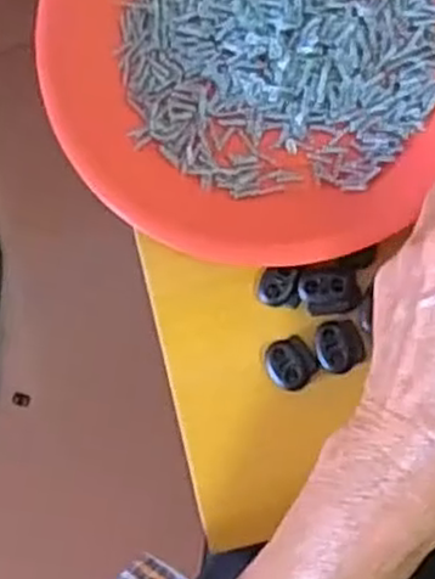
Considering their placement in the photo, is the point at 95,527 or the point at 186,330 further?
the point at 95,527

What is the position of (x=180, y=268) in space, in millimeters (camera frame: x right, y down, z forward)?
(-15, -9, 368)

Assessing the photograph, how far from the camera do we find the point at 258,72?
366 mm

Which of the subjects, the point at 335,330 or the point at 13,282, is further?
the point at 13,282

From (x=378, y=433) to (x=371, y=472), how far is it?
0.013 m

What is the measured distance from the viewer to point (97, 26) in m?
0.378

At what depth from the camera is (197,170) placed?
1.217 feet

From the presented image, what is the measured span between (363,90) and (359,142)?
0.022m

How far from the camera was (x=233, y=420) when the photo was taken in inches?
14.13

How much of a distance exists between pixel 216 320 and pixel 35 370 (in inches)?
22.48

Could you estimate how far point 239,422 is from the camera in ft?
1.177

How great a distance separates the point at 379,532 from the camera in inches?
10.51

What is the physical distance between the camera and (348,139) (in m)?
0.360

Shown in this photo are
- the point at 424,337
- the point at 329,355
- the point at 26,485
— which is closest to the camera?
the point at 424,337

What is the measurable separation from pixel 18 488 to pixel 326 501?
0.675m

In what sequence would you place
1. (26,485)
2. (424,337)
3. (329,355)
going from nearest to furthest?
(424,337) → (329,355) → (26,485)

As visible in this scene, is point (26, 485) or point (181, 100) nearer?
point (181, 100)

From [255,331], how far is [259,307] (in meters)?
0.010

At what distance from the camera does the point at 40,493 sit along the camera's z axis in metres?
0.900

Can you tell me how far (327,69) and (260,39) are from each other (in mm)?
32

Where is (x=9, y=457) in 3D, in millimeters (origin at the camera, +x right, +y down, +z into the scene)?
(-213, 173, 897)

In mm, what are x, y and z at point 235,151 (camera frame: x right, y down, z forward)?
(8, -59, 371)

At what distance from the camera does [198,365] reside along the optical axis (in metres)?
0.365
